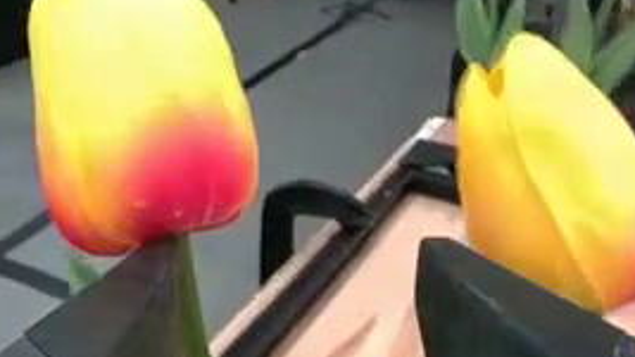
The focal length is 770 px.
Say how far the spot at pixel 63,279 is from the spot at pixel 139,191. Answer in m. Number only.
2.098

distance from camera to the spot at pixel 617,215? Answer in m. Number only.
0.130

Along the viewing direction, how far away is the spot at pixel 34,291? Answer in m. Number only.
2.015

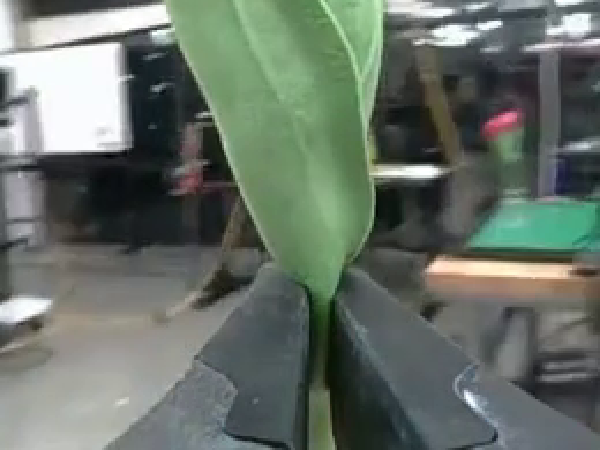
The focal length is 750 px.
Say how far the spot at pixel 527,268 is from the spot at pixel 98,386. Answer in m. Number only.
2.328

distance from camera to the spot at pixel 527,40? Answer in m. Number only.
4.600

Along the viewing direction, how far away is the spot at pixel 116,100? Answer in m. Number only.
5.053

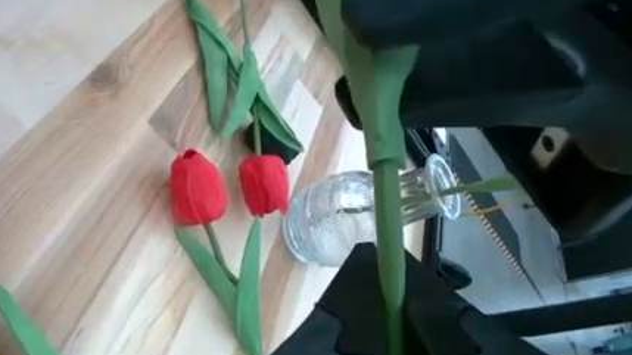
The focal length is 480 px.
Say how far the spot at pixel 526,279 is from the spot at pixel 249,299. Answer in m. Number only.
4.519

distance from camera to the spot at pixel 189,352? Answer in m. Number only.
0.287

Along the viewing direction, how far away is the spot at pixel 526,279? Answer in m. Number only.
4.285

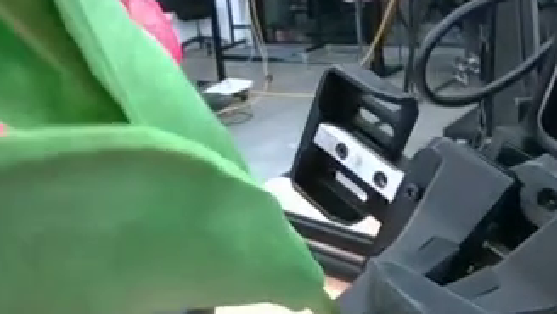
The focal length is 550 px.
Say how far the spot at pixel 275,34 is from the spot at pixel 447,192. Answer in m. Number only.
5.579

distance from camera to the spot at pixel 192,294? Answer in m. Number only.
0.070

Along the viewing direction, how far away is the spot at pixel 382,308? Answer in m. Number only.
0.094

